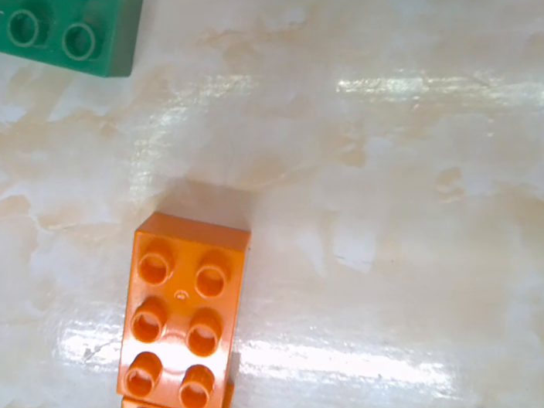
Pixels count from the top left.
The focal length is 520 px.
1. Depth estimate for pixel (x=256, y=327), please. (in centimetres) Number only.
16.8
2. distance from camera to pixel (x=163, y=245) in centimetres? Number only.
14.4
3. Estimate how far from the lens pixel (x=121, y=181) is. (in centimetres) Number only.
16.1
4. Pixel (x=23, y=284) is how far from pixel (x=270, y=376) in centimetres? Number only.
8.7
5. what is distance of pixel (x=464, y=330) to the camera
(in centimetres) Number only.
16.6
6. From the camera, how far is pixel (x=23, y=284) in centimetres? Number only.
16.8
